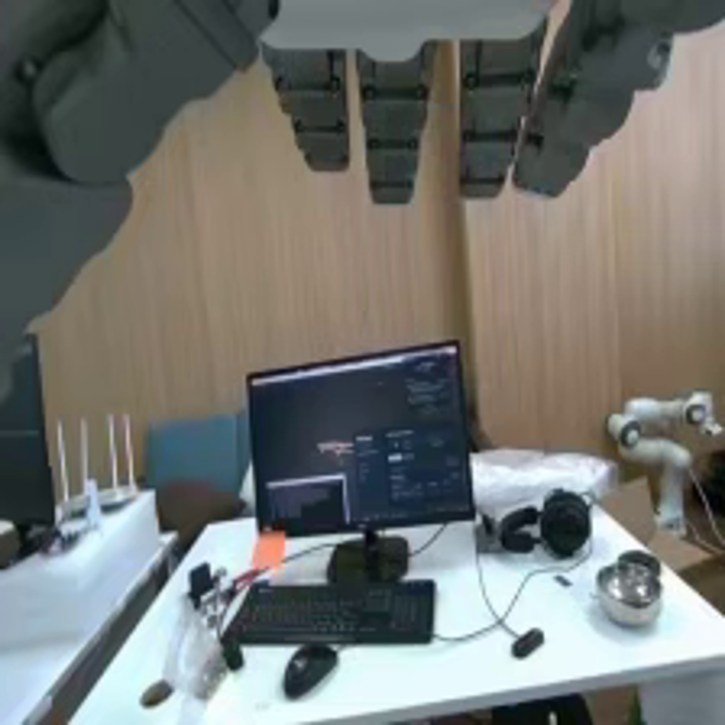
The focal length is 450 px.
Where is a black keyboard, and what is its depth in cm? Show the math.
Position in the image: (331, 613)
Opposite edges: (234, 615), (431, 611)
Apparent span = √((431 − 234)² + (615 − 611)²) = 197 px
Physical span ≈ 44.3 cm
Distance from the camera = focal length × physical span / apparent span = 450 × 44.3 / 197 = 101.2 cm
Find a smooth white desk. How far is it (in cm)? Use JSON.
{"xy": [483, 652], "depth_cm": 81.6}
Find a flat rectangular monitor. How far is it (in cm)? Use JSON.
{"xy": [360, 445], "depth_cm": 110.6}
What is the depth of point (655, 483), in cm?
272.9
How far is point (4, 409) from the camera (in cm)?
102.9
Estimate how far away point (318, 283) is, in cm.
281.6
